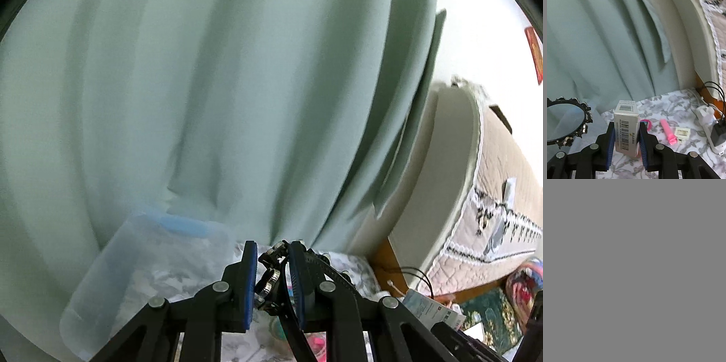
**Question:** Give me the depth of the pink tube at (668,132). I need it in millimeters.
**Answer:** It's roughly 341 millimetres from the lens.

**Question:** Does the small cream square packet at (682,132) fall at a range of less than 500 millimetres from the camera?
**Answer:** yes

**Question:** Identify whichever of the surface at (666,120) and the barcoded white box at (627,127) lies farther from the camera.
**Answer:** The surface at (666,120) is farther.

**Question:** Along the viewing direction, how far away is the surface at (633,10)? I need it in millimeters.
**Answer:** Maybe 303 millimetres.

**Question:** whether the surface at (618,110) is farther from the viewer than the black jewelled headband at (564,122)
**Answer:** no

